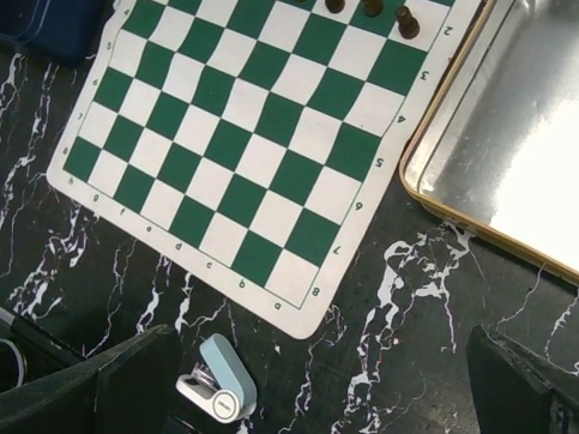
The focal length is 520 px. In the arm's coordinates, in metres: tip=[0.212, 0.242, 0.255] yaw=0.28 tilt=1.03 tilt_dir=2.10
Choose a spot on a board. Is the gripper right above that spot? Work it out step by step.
Board: at (255, 96)
Spot straight below the gripper: (458, 335)
Gap right in the image ~ -0.161 m
Gap up in the image ~ 0.201 m
Image right, in the arm's axes = (cos(yaw), sin(yaw)) = (cos(0.28), sin(0.28)) = (0.961, 0.276)
Image up, in the arm's axes = (-sin(yaw), cos(yaw)) = (-0.276, 0.961)
Move = gap right * image right + gap up * image up = -0.161 * (0.961, 0.276) + 0.201 * (-0.276, 0.961) = (-0.210, 0.149) m
Goal = tip + move = (0.212, 0.242) + (-0.210, 0.149) = (0.002, 0.391) m
Distance to move = sqrt((-0.210)**2 + 0.149**2) = 0.257 m
Lined up (within 0.02 m)? 0.257 >= 0.02, so no
